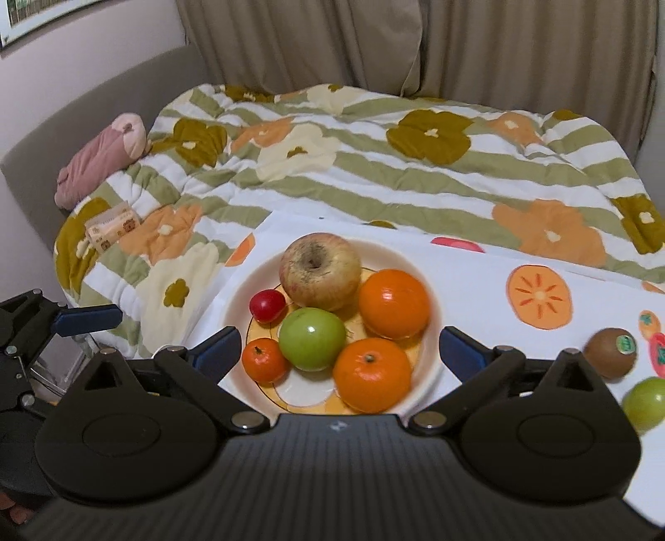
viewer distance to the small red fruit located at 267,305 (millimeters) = 280
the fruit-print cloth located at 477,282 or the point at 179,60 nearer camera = fruit-print cloth located at 477,282
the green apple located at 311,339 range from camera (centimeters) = 23
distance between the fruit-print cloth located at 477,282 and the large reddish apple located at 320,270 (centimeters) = 17
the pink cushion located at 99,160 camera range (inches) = 29
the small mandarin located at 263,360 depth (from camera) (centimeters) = 24
